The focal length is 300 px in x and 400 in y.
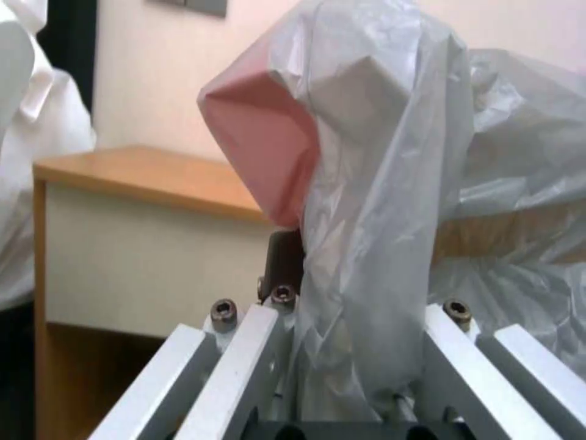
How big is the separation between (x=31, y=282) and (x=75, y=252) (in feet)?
0.41

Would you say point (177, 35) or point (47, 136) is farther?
point (177, 35)

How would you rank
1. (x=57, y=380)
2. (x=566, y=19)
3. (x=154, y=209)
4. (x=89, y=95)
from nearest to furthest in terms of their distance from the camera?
1. (x=154, y=209)
2. (x=57, y=380)
3. (x=89, y=95)
4. (x=566, y=19)

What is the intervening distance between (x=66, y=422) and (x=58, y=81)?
0.44 m

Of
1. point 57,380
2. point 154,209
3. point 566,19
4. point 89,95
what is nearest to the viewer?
point 154,209

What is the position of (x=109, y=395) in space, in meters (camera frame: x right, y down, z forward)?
(-0.372, 0.266, 0.597)

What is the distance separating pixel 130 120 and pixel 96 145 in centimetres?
8.7

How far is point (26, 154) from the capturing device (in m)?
0.43

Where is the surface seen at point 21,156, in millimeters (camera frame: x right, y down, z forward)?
(-385, -67, 418)

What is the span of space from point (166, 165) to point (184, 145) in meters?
0.18

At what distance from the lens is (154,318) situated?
1.326 feet

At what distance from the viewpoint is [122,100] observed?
2.139 feet

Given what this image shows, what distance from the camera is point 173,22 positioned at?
636 mm

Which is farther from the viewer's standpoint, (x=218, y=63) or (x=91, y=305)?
(x=218, y=63)

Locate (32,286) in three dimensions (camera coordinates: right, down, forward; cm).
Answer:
(-38.2, 7.4, 43.1)

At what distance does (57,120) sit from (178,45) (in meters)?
0.26

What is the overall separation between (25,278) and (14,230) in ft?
0.18

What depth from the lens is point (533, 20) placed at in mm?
714

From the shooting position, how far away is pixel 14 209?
0.40 m

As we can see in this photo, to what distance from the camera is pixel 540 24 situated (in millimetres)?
717

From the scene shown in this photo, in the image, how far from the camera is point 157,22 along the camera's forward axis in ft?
2.07

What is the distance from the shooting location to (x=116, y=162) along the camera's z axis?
1.470 ft
